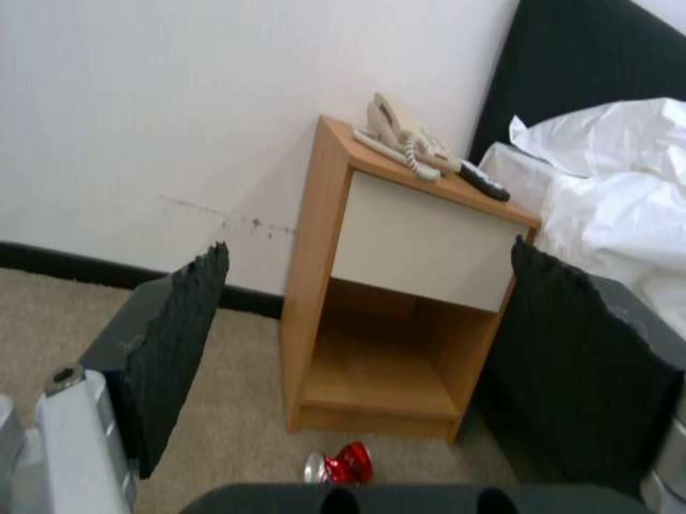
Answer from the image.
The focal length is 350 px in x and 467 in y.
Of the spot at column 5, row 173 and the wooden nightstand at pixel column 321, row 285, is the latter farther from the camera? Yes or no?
No
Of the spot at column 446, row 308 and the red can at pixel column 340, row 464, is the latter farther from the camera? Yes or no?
No
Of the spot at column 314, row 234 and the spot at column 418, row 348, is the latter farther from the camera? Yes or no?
Yes
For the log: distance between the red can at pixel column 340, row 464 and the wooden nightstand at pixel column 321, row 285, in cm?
25.1 cm
